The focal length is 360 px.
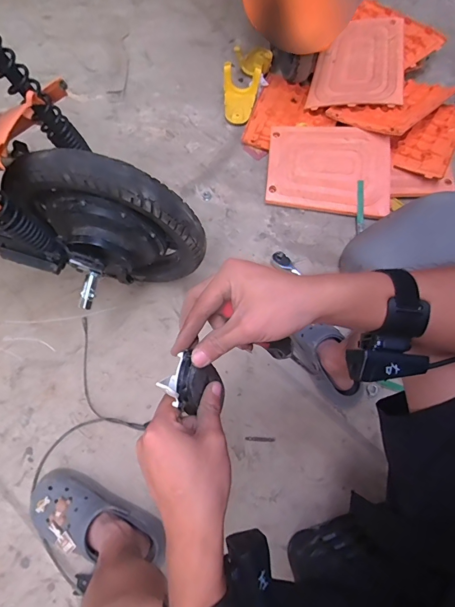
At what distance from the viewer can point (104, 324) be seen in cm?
85.1

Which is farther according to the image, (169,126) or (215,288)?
(169,126)

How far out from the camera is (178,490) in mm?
271

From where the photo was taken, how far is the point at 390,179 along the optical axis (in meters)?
0.993

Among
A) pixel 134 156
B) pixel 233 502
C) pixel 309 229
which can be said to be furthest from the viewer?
pixel 134 156

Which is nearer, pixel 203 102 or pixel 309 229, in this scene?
pixel 309 229

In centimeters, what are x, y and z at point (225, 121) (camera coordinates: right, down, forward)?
(-0.6, -56.2, 112.1)

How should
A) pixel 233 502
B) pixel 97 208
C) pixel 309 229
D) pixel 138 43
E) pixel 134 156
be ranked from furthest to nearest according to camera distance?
pixel 138 43, pixel 134 156, pixel 309 229, pixel 233 502, pixel 97 208

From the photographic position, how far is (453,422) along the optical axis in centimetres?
39.3

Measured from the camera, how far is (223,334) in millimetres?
306

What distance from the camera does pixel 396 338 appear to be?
32.4 centimetres

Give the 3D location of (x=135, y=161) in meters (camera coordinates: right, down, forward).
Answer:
(-0.272, -0.418, 1.072)

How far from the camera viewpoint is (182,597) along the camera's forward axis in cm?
24.9

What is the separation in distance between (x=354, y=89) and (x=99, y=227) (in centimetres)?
88.5

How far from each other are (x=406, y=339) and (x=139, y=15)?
1.503 metres

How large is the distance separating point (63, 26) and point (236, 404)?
1.440 meters

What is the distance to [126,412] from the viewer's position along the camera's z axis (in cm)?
77.3

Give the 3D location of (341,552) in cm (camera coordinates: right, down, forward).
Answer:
(17.5, 38.2, 55.6)

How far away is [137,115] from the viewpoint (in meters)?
1.117

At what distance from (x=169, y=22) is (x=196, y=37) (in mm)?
114

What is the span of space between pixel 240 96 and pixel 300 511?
3.755 ft

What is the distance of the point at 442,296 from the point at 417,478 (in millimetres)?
250

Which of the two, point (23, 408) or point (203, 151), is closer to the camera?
point (23, 408)
